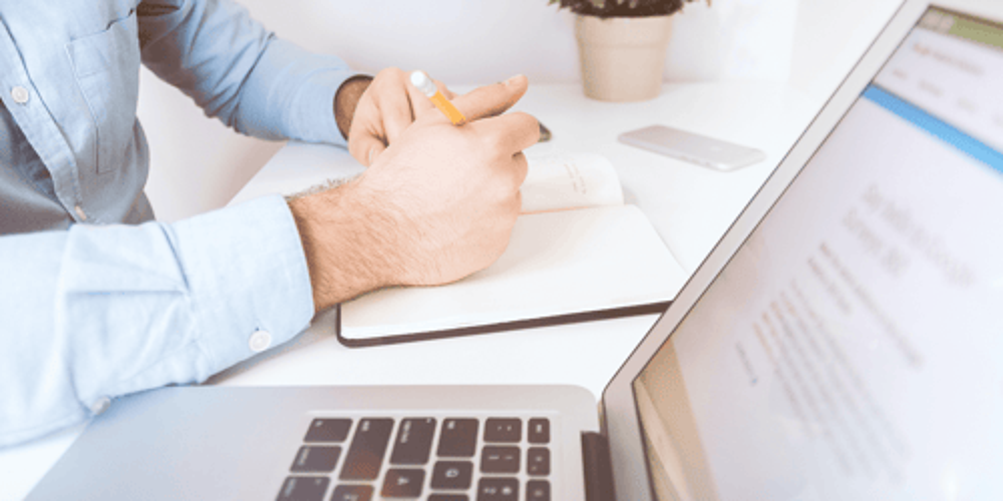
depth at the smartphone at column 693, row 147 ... 56.6cm
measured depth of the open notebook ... 38.9cm
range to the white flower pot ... 70.1cm
